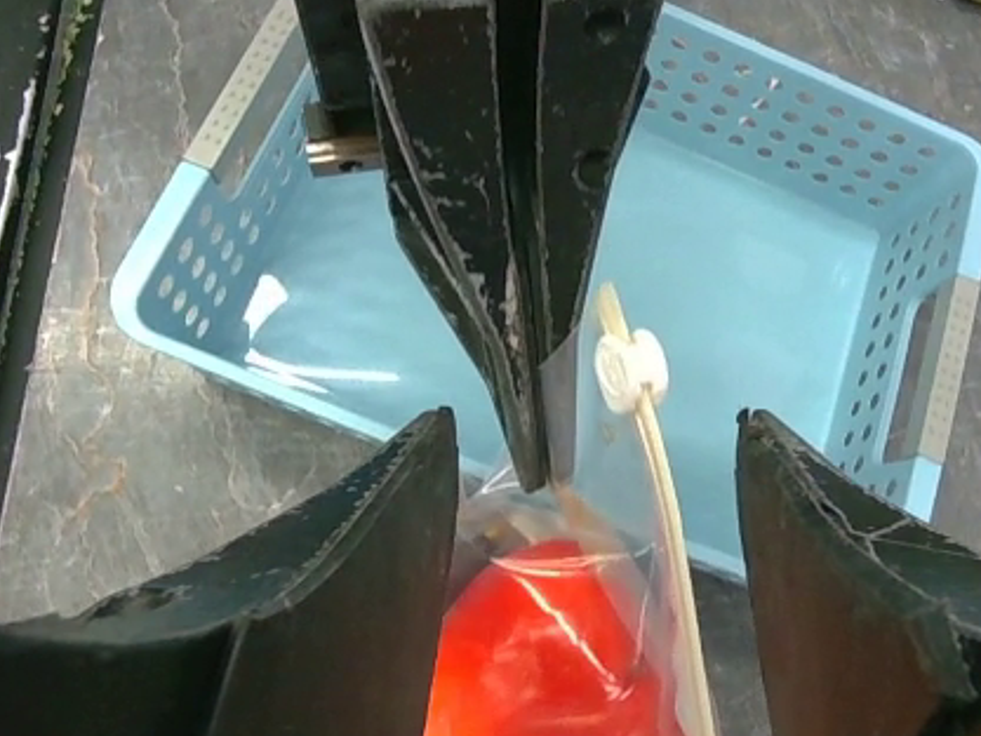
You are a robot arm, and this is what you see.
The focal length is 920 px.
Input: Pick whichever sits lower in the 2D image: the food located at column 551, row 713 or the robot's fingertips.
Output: the food located at column 551, row 713
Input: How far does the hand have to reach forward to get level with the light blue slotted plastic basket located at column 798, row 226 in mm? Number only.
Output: 242
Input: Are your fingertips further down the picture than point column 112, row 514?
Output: no
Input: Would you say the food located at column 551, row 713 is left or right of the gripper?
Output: left
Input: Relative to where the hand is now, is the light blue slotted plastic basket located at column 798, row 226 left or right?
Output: right
